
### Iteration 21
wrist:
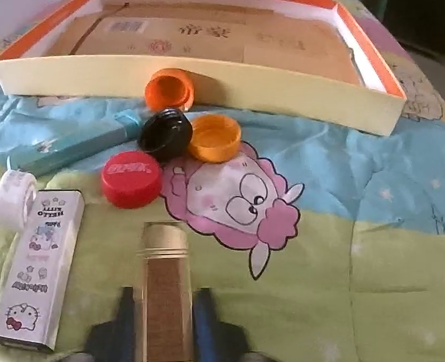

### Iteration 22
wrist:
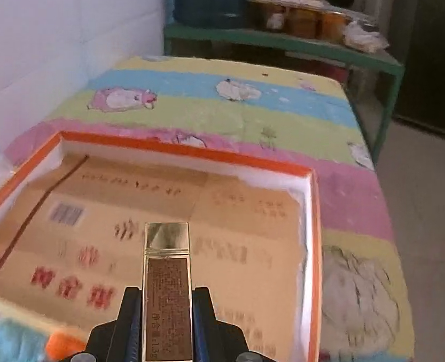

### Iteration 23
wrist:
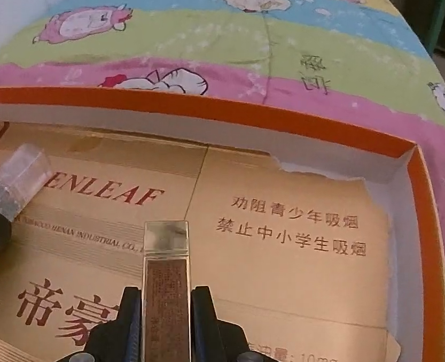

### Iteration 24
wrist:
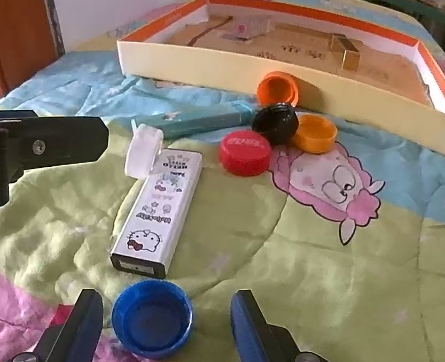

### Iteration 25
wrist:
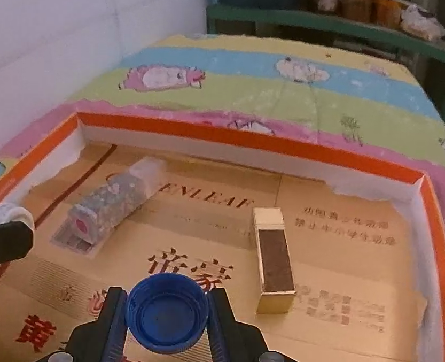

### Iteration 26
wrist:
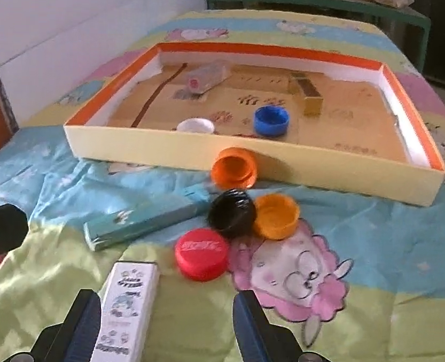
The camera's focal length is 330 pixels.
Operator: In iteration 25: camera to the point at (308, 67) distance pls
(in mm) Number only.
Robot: 480
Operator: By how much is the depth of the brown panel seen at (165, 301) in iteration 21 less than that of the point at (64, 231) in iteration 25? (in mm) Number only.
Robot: 86
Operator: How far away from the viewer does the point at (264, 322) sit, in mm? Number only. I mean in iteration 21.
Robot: 121
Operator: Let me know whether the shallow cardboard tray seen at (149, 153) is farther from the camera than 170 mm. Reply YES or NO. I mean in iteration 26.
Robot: YES.
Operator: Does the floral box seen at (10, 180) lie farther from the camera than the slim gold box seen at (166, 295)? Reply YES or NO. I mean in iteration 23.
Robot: YES.
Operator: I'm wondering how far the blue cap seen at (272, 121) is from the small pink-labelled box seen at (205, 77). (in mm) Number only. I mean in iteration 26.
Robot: 88
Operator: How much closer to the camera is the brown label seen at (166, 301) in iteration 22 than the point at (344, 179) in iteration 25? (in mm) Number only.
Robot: 132
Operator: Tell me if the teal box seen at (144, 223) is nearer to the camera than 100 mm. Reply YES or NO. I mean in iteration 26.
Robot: NO.
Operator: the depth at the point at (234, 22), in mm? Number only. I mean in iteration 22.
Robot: 1010
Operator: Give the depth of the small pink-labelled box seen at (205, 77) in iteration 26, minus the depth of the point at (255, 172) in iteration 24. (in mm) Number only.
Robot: 139
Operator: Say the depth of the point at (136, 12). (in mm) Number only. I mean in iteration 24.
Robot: 449
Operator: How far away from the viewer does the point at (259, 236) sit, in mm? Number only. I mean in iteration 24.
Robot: 156
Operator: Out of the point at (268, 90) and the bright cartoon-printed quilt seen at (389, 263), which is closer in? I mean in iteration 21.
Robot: bright cartoon-printed quilt seen at (389, 263)
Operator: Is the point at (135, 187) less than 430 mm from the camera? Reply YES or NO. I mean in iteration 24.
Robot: YES.
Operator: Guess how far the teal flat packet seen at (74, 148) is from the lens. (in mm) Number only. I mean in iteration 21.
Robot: 167
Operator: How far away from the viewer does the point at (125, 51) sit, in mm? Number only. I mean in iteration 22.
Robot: 750
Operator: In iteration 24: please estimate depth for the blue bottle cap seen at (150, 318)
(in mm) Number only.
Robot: 117
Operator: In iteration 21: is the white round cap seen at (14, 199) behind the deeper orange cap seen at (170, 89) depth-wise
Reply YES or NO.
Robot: NO.
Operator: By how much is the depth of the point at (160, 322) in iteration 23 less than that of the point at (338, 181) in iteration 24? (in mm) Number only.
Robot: 87
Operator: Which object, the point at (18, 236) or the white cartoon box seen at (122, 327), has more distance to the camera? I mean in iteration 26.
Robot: white cartoon box seen at (122, 327)
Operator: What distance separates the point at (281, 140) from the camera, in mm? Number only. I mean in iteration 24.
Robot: 200
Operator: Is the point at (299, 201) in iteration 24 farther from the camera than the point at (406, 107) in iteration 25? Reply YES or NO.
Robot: NO.
